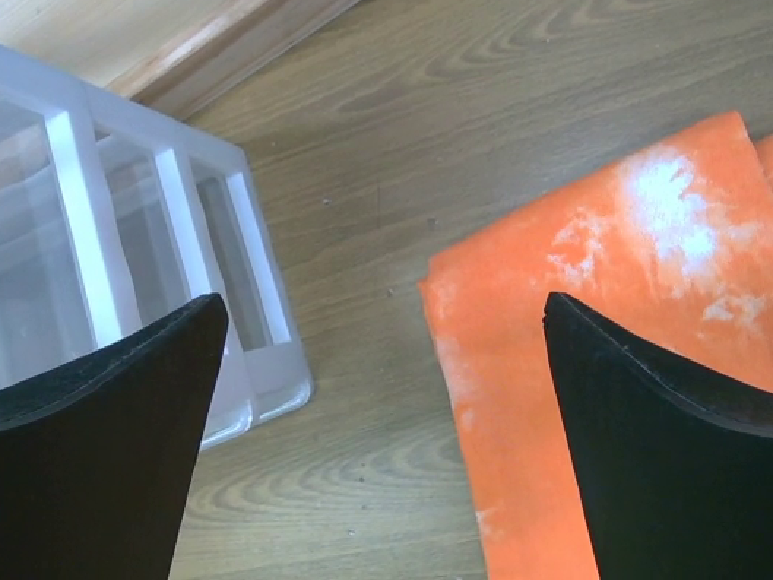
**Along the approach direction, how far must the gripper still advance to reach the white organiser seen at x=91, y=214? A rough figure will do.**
about 6 cm

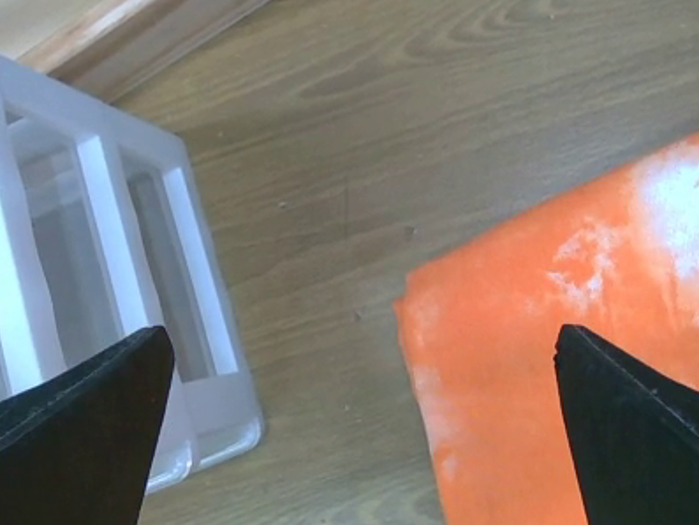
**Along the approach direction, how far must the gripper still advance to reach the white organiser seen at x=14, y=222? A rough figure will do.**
about 7 cm

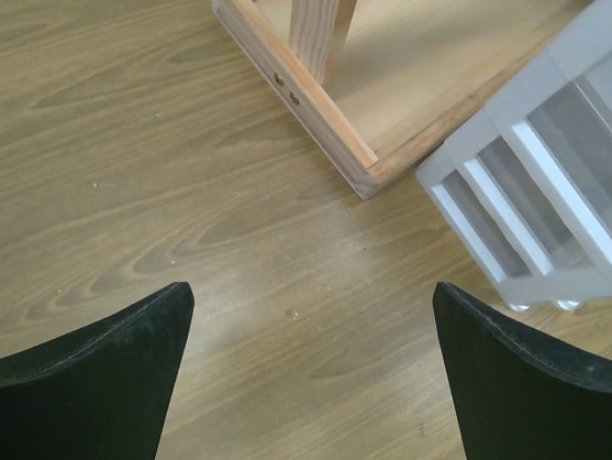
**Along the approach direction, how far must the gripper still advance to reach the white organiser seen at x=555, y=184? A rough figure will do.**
about 12 cm

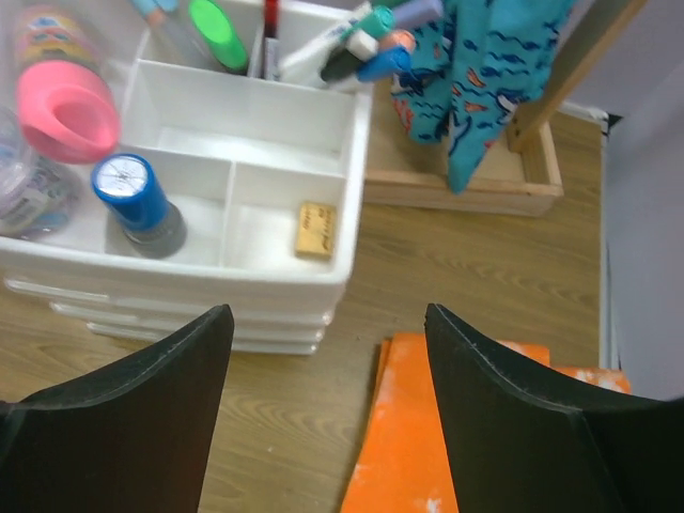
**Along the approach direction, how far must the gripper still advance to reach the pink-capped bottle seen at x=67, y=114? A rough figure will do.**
about 9 cm

